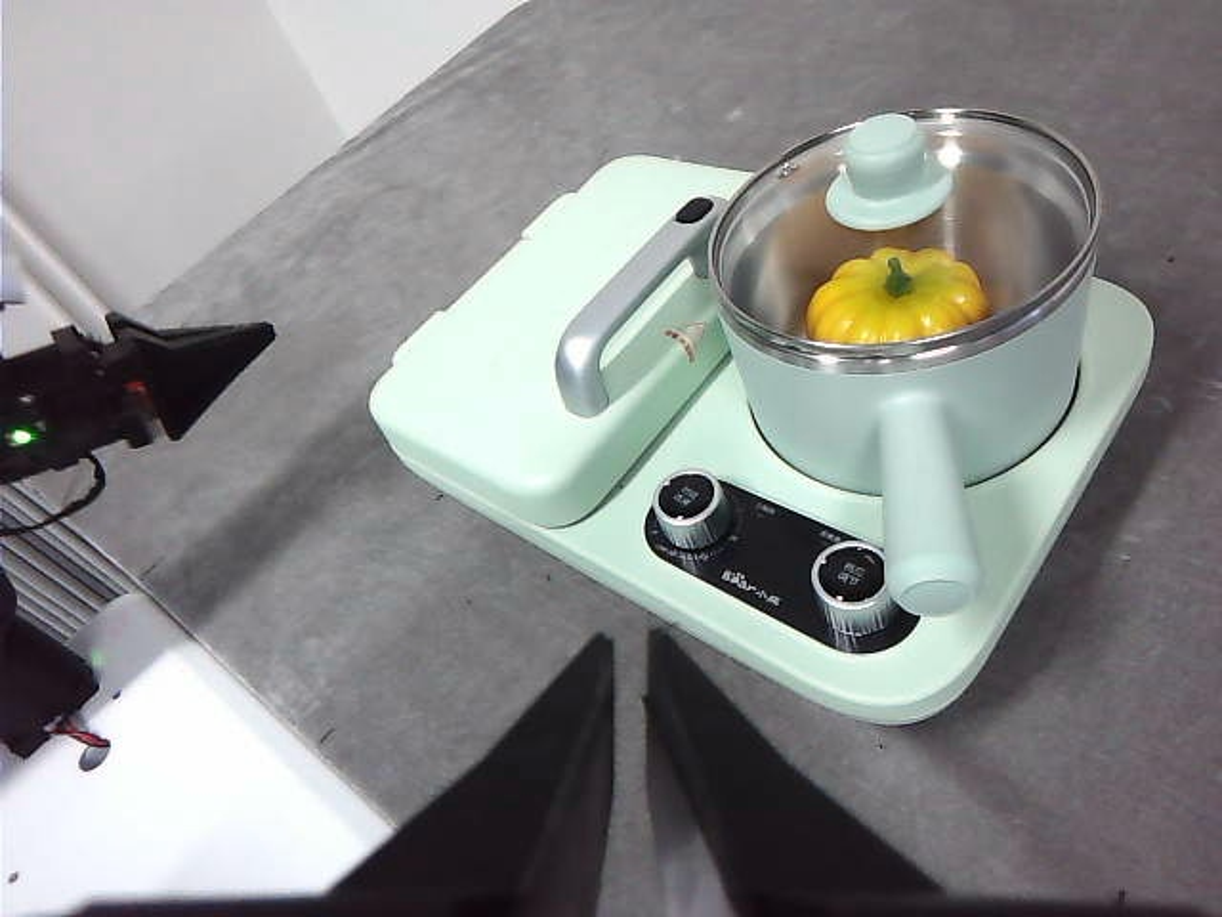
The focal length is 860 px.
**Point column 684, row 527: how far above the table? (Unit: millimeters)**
72 millimetres

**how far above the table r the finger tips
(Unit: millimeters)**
273 millimetres

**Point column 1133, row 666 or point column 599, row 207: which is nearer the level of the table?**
point column 1133, row 666

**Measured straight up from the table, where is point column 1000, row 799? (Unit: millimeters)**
0 millimetres

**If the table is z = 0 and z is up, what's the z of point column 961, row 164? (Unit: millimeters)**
143 millimetres

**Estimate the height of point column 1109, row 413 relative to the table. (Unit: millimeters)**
54 millimetres

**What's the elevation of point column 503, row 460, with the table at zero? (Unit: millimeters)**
87 millimetres

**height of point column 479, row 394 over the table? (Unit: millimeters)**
90 millimetres

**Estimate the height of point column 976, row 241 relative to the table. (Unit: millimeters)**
116 millimetres

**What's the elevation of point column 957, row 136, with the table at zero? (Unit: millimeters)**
151 millimetres

